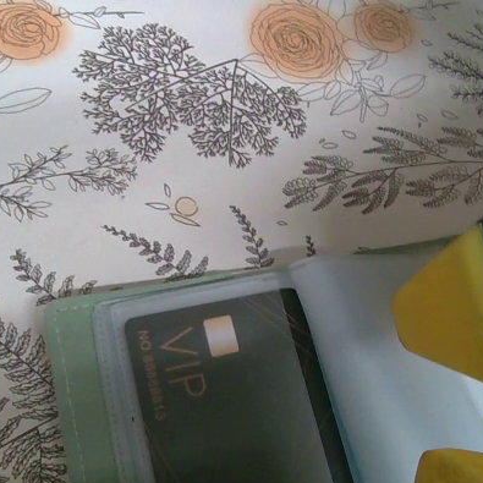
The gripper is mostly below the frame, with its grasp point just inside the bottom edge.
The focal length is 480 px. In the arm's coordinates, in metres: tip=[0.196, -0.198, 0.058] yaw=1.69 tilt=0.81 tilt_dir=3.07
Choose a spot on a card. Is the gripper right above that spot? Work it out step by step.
Card: pixel (240, 465)
Going straight down, the gripper lands at: (189, 466)
Gap right in the picture ≈ 0.014 m
Gap up in the picture ≈ 0.000 m
Picture right, in the arm's axes = (cos(yaw), sin(yaw)) = (cos(1.69), sin(1.69)) = (-0.119, 0.993)
Picture up, in the arm's axes = (-sin(yaw), cos(yaw)) = (-0.993, -0.119)
Move = gap right * picture right + gap up * picture up = 0.014 * (-0.119, 0.993) + 0.000 * (-0.993, -0.119) = (-0.002, 0.014) m
Goal = tip + move = (0.196, -0.198) + (-0.002, 0.014) = (0.194, -0.184) m
Length of the move = sqrt((-0.002)^2 + 0.014^2) = 0.014 m
Lined up (within 0.02 m)? 0.014 < 0.02, so yes
